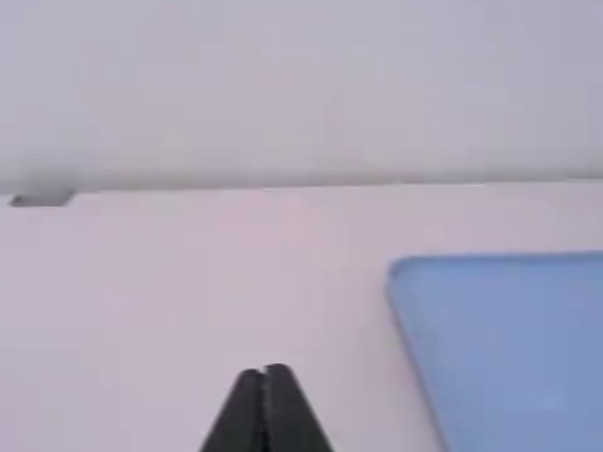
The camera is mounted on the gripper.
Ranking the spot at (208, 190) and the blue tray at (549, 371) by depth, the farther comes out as the spot at (208, 190).
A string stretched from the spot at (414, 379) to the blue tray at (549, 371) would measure 9.3 centimeters.
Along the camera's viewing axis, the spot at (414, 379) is 34.5 centimeters out.
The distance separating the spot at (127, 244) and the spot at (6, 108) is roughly 22.7 centimeters.
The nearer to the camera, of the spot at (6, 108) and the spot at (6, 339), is the spot at (6, 339).
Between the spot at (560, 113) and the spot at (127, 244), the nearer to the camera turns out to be the spot at (127, 244).
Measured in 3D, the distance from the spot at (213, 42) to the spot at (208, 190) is 16.4 centimeters.
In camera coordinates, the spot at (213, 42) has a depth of 50.9 centimeters.
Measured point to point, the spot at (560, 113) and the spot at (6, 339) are 60.5 centimeters apart.
